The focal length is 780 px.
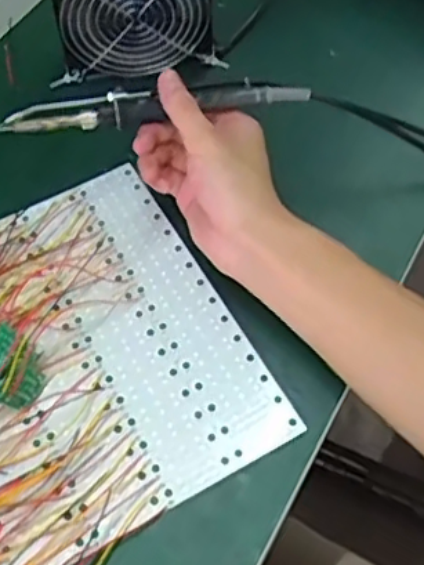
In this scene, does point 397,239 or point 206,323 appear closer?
point 206,323

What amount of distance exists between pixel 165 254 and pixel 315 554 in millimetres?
283

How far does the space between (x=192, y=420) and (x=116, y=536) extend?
78mm

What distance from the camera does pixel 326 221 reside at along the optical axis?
63.7 centimetres

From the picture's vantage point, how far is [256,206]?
474 mm

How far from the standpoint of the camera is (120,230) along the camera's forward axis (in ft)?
1.792

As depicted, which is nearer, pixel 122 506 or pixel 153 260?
pixel 122 506

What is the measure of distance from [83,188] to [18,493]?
22.2 cm

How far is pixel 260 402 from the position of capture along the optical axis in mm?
475

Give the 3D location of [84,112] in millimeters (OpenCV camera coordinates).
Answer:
(-85, -113, 508)

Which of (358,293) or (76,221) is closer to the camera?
(358,293)

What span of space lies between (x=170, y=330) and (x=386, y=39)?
0.405m

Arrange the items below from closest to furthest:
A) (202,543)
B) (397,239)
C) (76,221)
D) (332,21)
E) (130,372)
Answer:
(202,543), (130,372), (76,221), (397,239), (332,21)

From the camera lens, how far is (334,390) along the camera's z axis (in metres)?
0.487

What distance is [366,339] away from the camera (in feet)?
1.479

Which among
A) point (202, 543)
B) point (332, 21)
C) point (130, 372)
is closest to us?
point (202, 543)

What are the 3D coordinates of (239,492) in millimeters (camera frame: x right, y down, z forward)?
(15, 118, 452)

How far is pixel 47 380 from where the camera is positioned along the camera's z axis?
48.3 cm

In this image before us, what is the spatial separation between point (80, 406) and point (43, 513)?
0.209 feet

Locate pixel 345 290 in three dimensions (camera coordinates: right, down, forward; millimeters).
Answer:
(78, 4, 459)

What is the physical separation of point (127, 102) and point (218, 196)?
9.6cm

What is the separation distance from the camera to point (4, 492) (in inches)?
17.71

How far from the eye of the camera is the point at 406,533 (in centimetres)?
110.8
